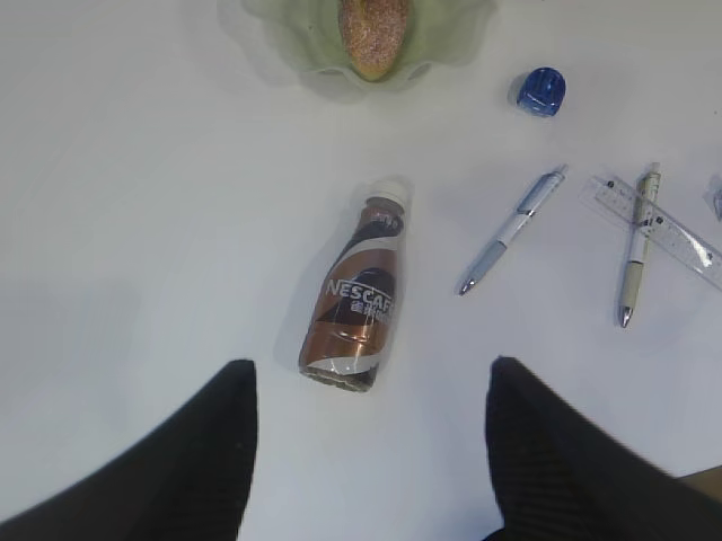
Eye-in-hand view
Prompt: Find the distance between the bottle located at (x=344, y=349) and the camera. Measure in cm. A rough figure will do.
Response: 38 cm

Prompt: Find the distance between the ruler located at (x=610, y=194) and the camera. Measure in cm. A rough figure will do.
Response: 48 cm

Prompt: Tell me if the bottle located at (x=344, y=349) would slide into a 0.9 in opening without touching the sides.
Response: no

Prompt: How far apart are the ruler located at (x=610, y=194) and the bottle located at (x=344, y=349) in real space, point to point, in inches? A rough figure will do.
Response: 11 in

